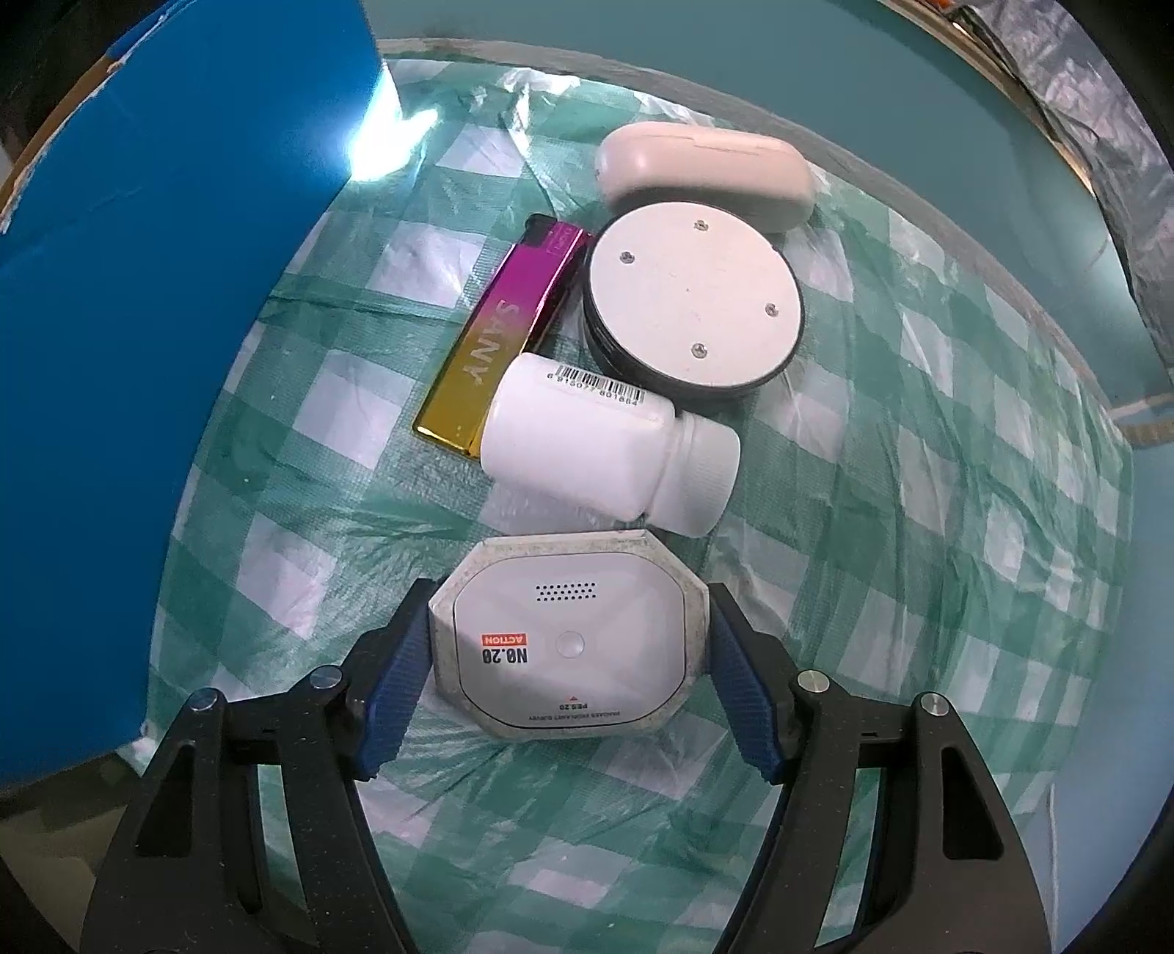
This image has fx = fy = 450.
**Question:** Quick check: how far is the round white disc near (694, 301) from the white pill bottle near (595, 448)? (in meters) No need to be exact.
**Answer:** Around 0.05 m

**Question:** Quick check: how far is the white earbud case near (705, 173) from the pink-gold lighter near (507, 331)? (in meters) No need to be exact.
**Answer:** Around 0.08 m

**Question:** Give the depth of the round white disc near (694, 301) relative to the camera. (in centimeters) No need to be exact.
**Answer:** Around 10 cm

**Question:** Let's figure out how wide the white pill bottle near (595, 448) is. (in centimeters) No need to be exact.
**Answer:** Around 3 cm

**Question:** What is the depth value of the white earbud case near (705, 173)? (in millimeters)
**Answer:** Around 106 mm

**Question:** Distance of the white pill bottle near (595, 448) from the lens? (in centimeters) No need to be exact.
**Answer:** Around 10 cm

